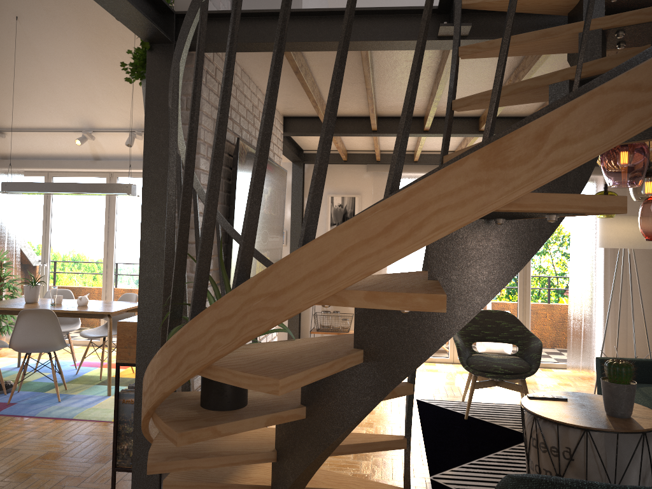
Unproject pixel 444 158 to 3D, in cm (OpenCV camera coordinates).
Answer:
(47, -25, 224)

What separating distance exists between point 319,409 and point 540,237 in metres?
0.90

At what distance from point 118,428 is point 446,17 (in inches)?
109

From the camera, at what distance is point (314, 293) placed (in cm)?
131

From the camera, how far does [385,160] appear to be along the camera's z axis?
659 cm

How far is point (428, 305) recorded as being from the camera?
4.10 ft

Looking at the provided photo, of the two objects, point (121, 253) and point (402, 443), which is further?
point (121, 253)

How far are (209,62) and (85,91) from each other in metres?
4.12

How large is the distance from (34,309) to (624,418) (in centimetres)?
431

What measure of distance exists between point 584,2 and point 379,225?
154 cm

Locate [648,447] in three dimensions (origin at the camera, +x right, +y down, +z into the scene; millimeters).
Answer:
(1503, 1060, 2630)

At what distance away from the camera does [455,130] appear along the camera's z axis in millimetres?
4725

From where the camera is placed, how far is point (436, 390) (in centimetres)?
552

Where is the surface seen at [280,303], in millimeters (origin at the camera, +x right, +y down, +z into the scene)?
(-109, 198, 1348)

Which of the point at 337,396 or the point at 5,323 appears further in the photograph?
the point at 5,323

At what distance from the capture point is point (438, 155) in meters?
6.53

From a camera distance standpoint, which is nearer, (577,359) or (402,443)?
(402,443)

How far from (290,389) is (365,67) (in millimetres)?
2065

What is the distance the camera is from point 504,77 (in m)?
3.56

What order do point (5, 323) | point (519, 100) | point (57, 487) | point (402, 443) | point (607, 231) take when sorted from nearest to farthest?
point (519, 100)
point (402, 443)
point (57, 487)
point (607, 231)
point (5, 323)

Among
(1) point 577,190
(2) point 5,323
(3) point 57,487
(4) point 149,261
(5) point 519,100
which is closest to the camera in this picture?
(1) point 577,190

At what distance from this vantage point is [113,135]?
6772 millimetres

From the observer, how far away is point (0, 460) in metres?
3.58
